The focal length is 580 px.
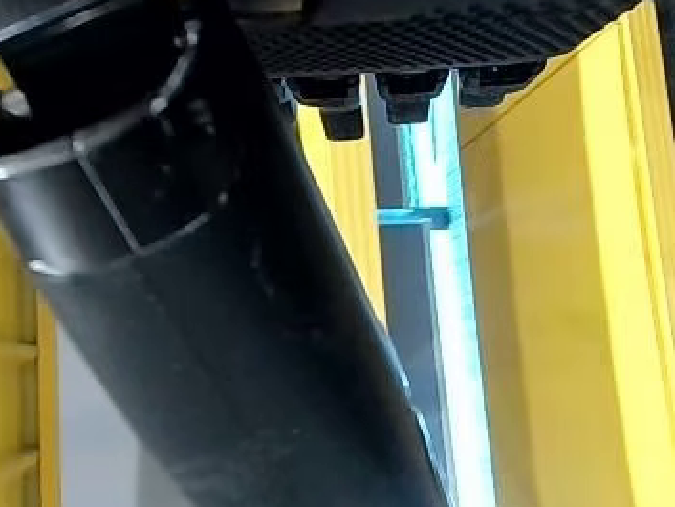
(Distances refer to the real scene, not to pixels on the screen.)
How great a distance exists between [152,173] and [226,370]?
0.03 meters

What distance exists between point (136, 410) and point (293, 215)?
0.100 feet

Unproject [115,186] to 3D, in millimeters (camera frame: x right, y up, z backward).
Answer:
(-21, 6, -55)

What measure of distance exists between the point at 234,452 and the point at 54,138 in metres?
0.04

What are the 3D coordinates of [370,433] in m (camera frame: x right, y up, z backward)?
(0.005, -0.026, -0.082)

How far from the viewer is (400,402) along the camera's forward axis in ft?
0.29

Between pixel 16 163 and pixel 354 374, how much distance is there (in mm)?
47

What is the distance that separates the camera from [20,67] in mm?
55

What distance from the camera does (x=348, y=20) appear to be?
69 millimetres

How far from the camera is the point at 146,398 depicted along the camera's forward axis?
68mm

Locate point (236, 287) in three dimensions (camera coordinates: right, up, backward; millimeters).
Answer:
(-11, -4, -63)

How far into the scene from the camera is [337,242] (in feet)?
0.25

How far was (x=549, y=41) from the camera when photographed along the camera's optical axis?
0.243 feet

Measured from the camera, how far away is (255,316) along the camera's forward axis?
6.5 cm

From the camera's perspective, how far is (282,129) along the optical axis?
0.07 meters

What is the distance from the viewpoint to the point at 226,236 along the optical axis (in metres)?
0.06
